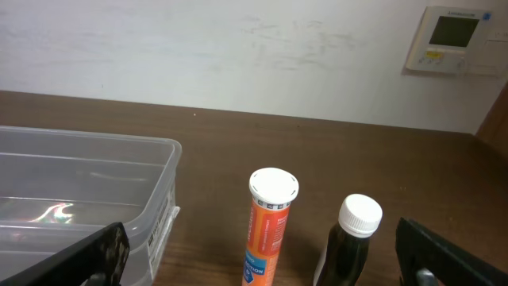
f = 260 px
Zoomed in at the top of this image and scrolling down, which of the dark bottle @ <343, 259> or the white cap @ <360, 214> comes into view first?
The white cap.
Sweeping sideways from the photo's centre, which direction gets you to the white cap @ <360, 214> before you hit the edge, right or left?
Right.
Which direction in the camera image, left or right, would you advise sending the gripper so it ends up nearer the dark bottle @ <343, 259>?
Right.
